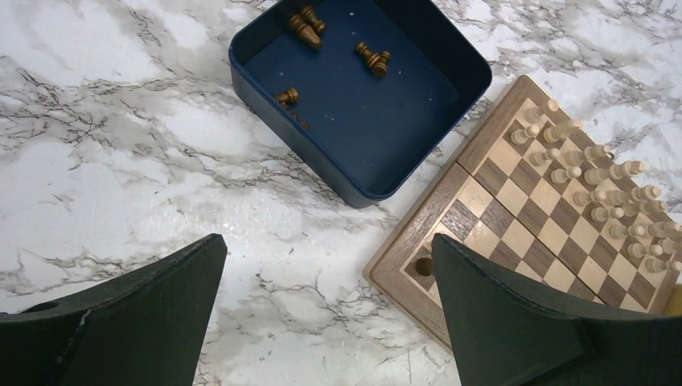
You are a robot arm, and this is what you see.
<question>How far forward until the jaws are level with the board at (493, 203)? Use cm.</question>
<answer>13.7 centimetres</answer>
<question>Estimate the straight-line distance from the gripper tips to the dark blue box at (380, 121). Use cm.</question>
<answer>23.6 centimetres</answer>
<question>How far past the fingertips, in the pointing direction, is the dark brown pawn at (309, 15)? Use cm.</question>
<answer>27.6 centimetres</answer>
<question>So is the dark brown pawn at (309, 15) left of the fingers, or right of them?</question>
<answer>Left</answer>
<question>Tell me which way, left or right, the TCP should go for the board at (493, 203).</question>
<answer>Right</answer>
